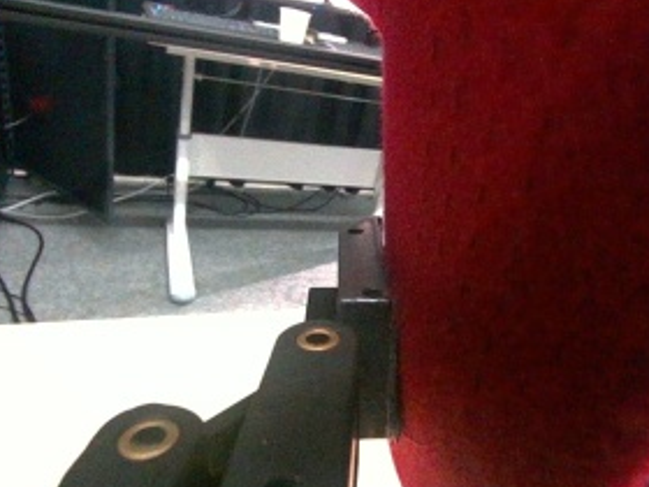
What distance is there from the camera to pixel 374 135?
195.6 cm

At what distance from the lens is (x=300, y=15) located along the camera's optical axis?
4.115ft

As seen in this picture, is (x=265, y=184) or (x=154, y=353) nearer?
(x=154, y=353)

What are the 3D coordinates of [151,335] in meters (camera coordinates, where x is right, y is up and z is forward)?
(-0.162, -0.086, 0.483)

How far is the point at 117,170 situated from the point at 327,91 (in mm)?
856

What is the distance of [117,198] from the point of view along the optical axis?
1.881 m

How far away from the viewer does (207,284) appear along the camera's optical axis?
1.556 m

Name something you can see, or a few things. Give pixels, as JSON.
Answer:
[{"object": "red cap", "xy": [599, 233]}]

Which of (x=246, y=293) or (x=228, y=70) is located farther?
(x=228, y=70)

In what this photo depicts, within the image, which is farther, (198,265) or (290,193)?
(290,193)

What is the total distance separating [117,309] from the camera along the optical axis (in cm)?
138.6

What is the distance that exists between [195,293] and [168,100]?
0.782 metres

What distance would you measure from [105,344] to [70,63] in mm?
1271

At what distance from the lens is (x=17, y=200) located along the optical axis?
5.807 ft

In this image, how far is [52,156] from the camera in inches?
65.77

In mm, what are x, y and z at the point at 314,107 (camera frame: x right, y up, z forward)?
(-36, 495, 1843)

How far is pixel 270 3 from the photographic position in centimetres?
154.4

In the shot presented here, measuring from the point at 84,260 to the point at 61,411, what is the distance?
1.279 meters
